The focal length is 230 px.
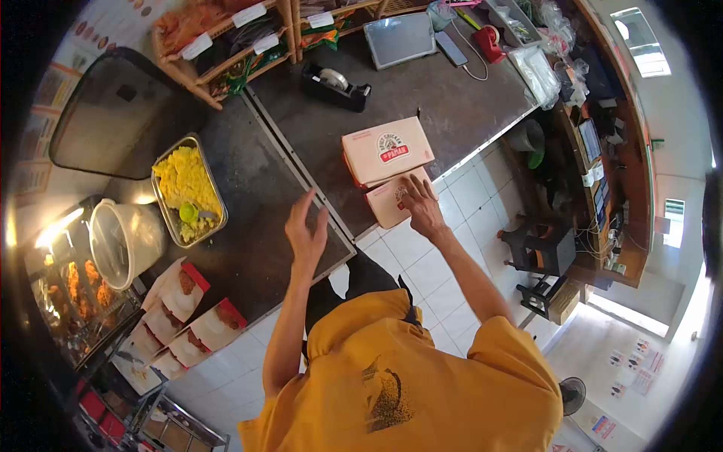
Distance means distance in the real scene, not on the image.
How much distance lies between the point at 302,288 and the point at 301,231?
0.109m

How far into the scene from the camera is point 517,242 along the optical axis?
62.94 inches

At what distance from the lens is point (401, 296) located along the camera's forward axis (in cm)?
57.4

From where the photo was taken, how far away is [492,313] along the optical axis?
410 millimetres

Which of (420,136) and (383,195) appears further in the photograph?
(383,195)

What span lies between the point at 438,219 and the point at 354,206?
0.245m

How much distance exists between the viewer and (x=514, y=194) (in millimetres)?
1636

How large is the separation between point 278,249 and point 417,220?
38.9cm

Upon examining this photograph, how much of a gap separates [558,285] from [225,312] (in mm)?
2354

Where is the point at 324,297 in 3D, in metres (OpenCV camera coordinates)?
(-0.209, 0.349, 1.064)

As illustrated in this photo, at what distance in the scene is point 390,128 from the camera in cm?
47.0

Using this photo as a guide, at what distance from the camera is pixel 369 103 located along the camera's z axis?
62.3cm

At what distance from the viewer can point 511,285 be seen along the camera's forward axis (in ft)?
6.316

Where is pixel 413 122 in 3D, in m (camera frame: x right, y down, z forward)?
(0.102, -0.228, 0.478)

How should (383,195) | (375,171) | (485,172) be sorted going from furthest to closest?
(485,172)
(383,195)
(375,171)

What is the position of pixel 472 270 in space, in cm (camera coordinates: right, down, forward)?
(23.2, 10.2, 47.3)

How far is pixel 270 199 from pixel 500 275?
2.068m

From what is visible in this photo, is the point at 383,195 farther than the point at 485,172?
No

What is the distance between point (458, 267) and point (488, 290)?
90 mm

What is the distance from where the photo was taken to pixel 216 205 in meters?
0.533

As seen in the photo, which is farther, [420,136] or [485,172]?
[485,172]

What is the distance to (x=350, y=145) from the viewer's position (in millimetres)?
459

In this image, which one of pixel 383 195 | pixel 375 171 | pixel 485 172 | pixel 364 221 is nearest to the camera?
pixel 375 171
